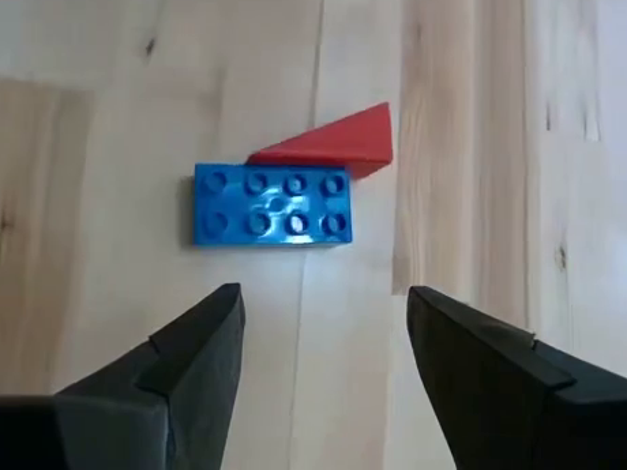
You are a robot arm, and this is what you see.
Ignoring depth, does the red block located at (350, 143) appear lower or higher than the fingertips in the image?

Higher.

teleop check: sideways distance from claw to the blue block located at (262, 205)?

Left 2.2 cm.

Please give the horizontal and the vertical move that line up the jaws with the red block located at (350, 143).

Right 1.4 cm and up 2.4 cm.

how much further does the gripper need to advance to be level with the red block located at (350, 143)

8.7 cm.

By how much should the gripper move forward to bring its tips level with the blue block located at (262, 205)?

7.5 cm.

